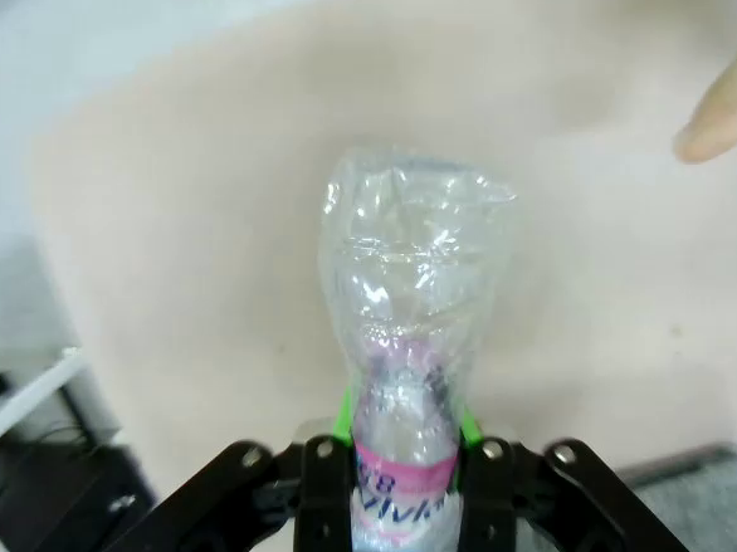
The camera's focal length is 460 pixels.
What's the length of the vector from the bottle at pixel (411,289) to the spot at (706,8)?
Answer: ~18.5 centimetres.
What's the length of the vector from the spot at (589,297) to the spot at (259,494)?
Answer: ~15.7 centimetres.
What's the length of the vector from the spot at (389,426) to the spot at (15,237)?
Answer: ~161.1 centimetres.
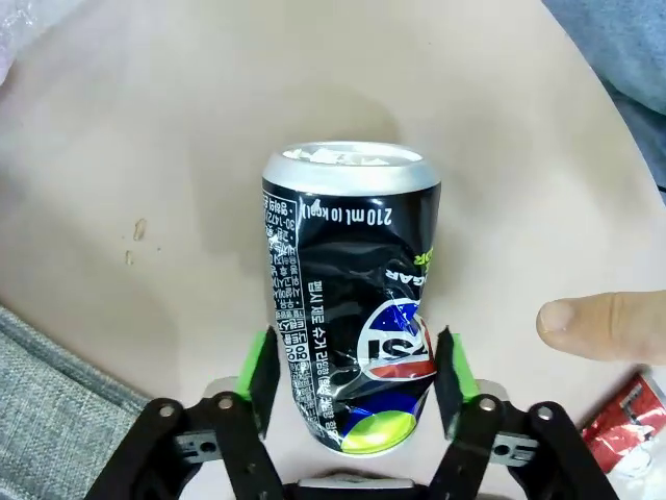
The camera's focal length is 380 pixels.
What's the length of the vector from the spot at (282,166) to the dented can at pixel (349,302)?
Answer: ~4.3 centimetres.
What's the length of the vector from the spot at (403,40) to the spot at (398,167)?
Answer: ~5.4 centimetres.
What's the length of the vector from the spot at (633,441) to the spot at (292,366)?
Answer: ~27.5 centimetres.
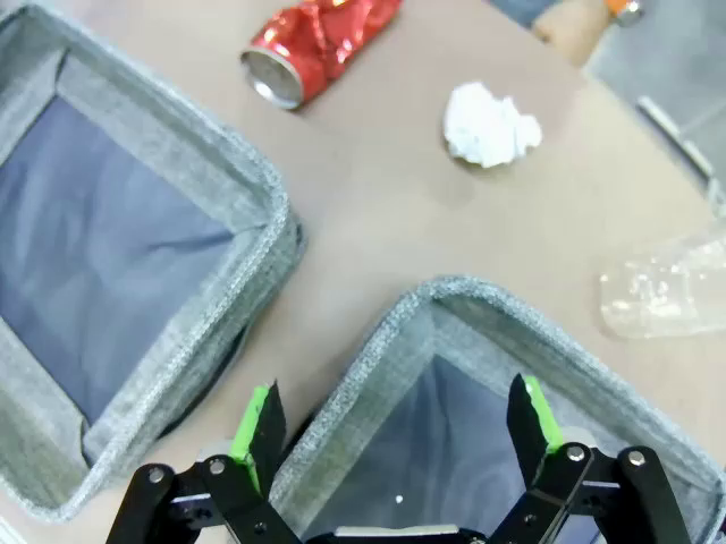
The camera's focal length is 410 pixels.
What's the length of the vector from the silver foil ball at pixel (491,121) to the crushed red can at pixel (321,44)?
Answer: ~11.9 centimetres.
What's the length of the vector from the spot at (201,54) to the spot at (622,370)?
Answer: ~39.1 centimetres.
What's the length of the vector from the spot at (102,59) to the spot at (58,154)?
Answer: ~8.9 centimetres.
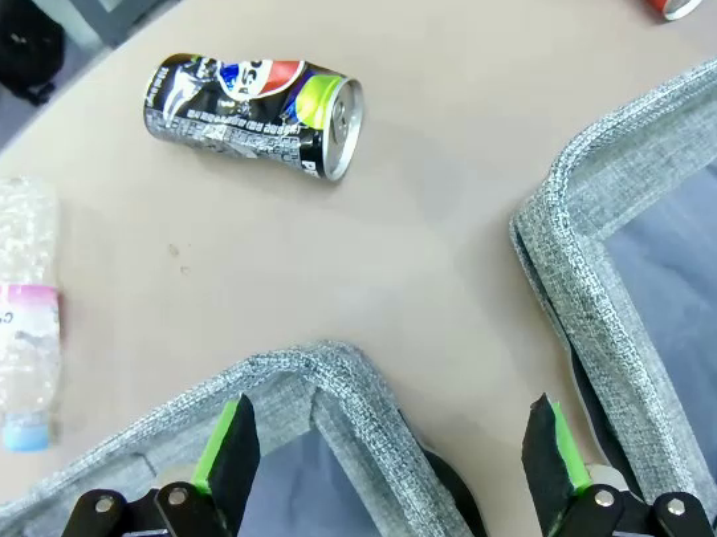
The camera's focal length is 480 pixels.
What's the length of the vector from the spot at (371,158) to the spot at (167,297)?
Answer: ~13.8 centimetres.
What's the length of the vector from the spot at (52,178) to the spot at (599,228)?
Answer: ~34.8 centimetres.
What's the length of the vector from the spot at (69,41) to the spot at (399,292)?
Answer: ~185.2 centimetres.
